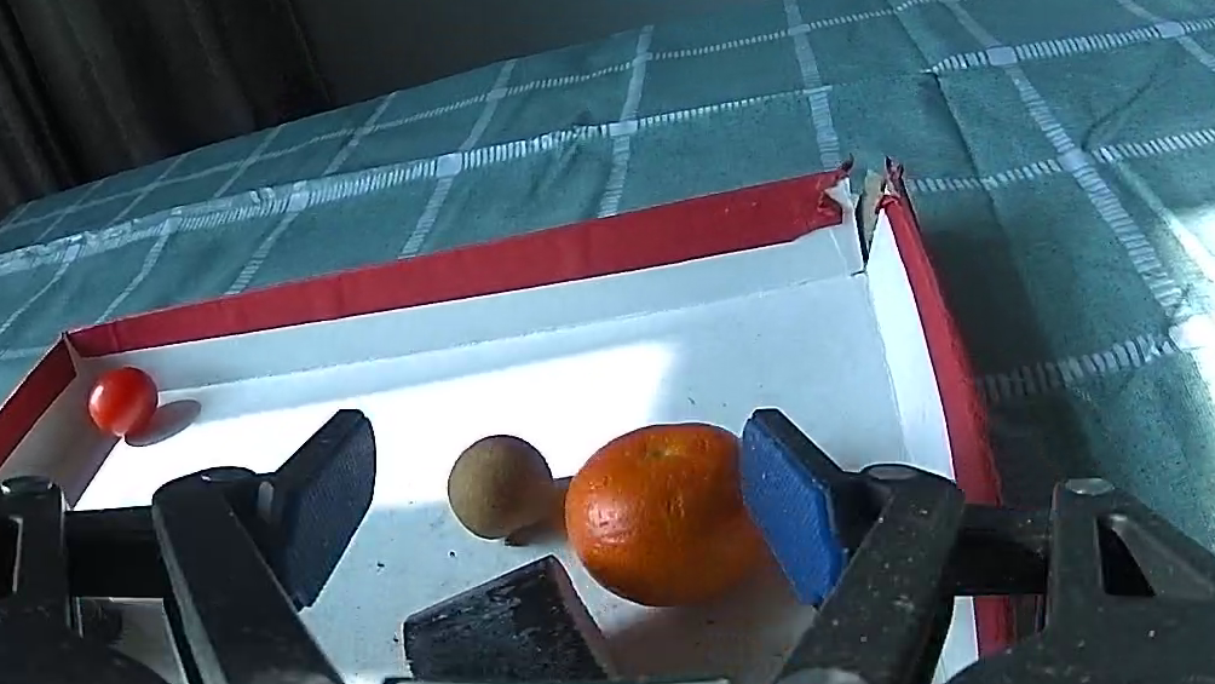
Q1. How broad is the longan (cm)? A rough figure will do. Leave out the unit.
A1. 3

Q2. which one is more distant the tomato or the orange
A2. tomato

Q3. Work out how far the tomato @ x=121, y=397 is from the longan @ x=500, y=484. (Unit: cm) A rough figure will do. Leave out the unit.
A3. 18

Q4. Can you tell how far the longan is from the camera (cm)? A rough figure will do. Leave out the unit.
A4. 21

